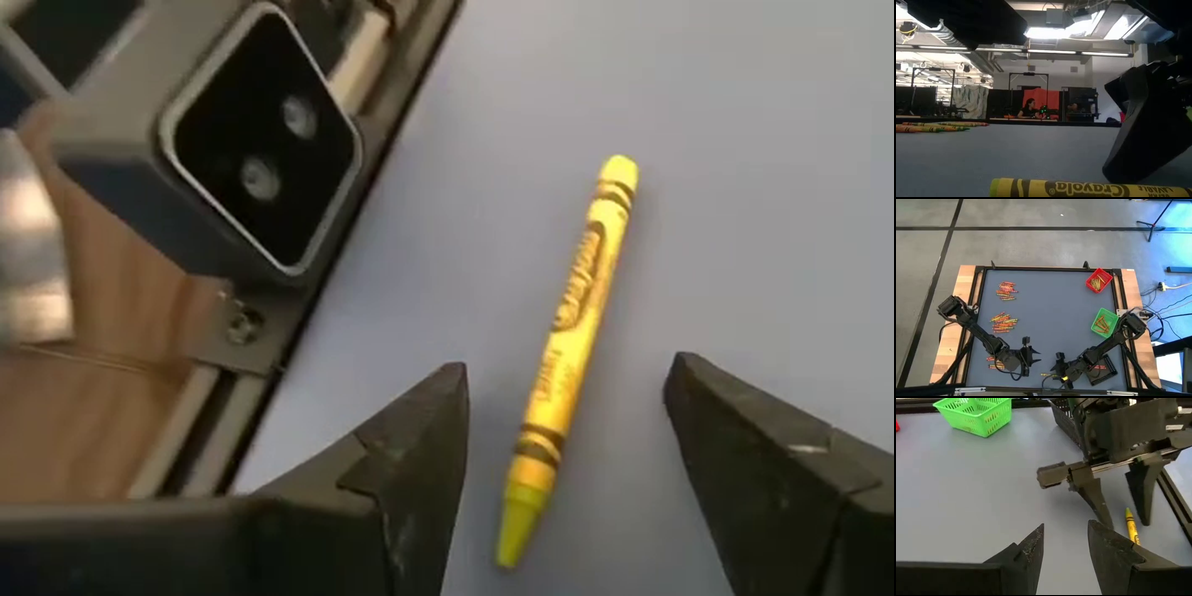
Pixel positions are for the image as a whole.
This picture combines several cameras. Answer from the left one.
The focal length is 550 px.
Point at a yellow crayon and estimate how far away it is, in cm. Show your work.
Pixel: (561, 344)
Opposite edges: (506, 568), (623, 155)
Size in pixels = sqrt((623 - 506)^2 + (568 - 155)^2) = 429 px
Physical size ≈ 8.7 cm
Distance = focal length * physical size / size in pixels = 550 * 8.7 / 429 = 11.2 cm
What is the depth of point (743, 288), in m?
0.114
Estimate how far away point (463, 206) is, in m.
0.134
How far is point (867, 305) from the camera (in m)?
0.109
